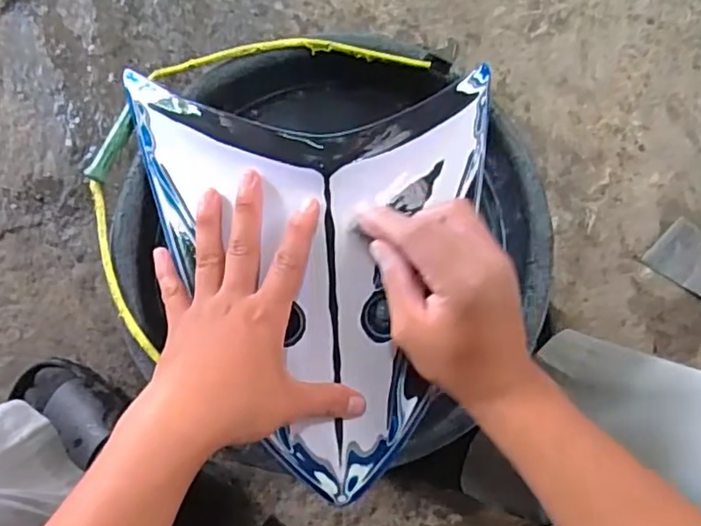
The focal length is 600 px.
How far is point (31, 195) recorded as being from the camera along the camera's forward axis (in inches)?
27.16

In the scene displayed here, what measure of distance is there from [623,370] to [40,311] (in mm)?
600

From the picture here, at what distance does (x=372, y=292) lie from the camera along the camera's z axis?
414 mm

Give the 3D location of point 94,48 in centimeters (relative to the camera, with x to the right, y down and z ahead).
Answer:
(-31.2, -26.0, 73.1)

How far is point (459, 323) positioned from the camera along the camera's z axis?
352mm

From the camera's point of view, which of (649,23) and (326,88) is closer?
(326,88)

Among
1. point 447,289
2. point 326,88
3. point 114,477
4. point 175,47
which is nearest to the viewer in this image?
point 114,477

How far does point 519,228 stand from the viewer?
486 mm

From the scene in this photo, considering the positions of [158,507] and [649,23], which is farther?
[649,23]

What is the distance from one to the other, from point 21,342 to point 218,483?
0.274m

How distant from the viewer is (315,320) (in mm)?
411

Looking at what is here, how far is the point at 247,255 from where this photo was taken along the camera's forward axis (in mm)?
395

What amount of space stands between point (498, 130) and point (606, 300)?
1.130 feet

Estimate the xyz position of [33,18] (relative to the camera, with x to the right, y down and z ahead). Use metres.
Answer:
(-0.388, -0.298, 0.733)

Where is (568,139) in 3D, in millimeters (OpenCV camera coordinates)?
(265, -149, 752)

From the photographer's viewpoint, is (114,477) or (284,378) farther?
(284,378)

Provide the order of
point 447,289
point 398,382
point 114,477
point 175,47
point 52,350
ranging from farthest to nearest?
point 175,47 > point 52,350 > point 398,382 > point 447,289 > point 114,477

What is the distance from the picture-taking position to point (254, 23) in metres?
0.744

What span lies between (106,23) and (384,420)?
606 mm

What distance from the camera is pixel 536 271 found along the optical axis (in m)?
0.465

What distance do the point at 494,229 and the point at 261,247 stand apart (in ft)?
0.699

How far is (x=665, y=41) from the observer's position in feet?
2.560

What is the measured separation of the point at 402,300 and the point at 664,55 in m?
0.605
